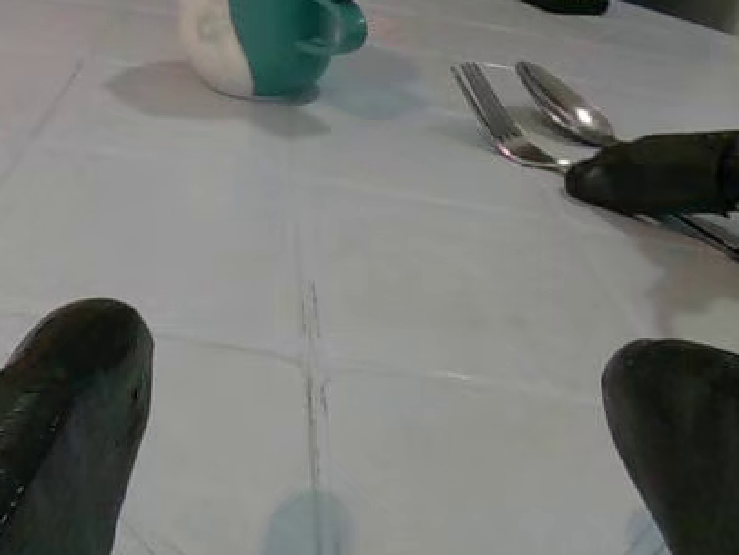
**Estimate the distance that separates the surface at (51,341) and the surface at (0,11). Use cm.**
43.1 cm

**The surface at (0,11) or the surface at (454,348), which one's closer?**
The surface at (454,348)

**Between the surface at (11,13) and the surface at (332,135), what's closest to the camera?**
The surface at (332,135)

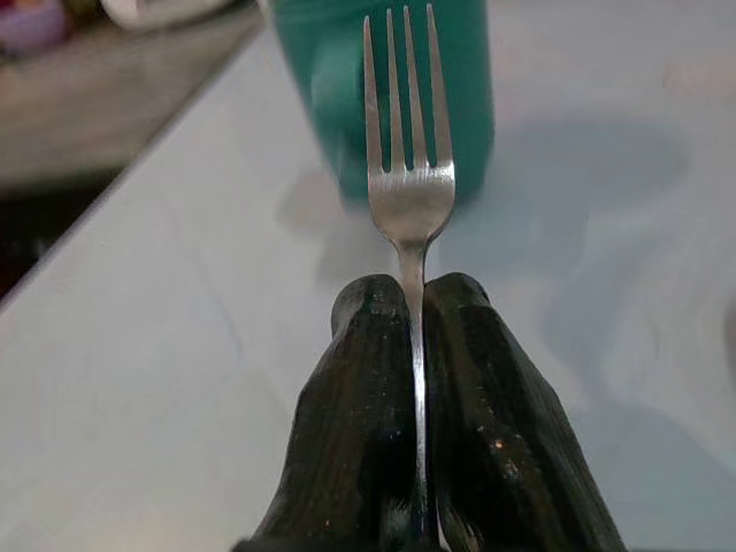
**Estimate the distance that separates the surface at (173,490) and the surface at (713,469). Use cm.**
14.6 cm

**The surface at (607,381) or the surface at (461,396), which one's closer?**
The surface at (461,396)

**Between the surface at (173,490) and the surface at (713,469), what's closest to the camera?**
The surface at (713,469)

